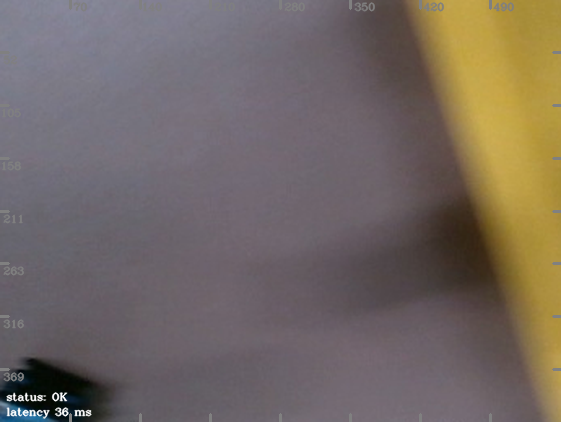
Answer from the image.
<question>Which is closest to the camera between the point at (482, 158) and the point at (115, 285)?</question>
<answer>Should be the point at (482, 158).</answer>
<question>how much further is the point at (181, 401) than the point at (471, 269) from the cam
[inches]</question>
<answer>Estimated 1.7 in.</answer>
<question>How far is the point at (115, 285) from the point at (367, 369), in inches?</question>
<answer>About 4.4 in.</answer>
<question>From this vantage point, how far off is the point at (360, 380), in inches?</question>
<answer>Approximately 10.5 in.</answer>
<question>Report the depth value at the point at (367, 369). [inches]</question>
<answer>Depth: 10.3 in.</answer>
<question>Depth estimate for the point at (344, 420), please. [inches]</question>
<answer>Roughly 10.8 in from the viewpoint.</answer>
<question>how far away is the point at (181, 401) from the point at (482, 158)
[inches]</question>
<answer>That's roughly 6.8 in.</answer>
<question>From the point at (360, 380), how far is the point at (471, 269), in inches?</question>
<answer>Estimated: 2.7 in.</answer>
